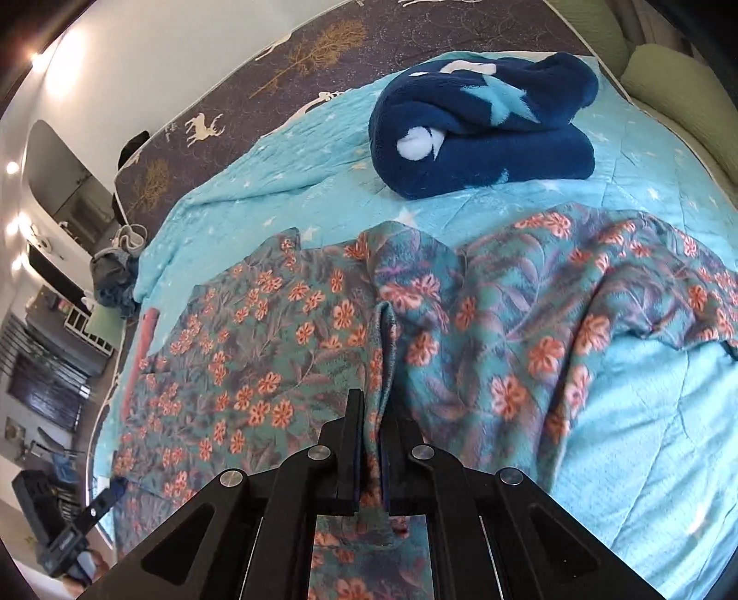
how far between the point at [362, 179] and the point at [577, 189]
(Unit: centimetres)
Answer: They're about 21.9 cm apart.
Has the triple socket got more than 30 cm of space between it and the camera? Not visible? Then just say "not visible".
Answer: not visible
Point to a floral garment. Not visible? Then just say "not visible".
Answer: [277, 351]
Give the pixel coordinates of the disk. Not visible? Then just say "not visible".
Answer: not visible
Which is closest to the camera between the point at [518, 429] and the rolled navy blanket? Not visible? Then just say "not visible".
Answer: The point at [518, 429] is nearer.
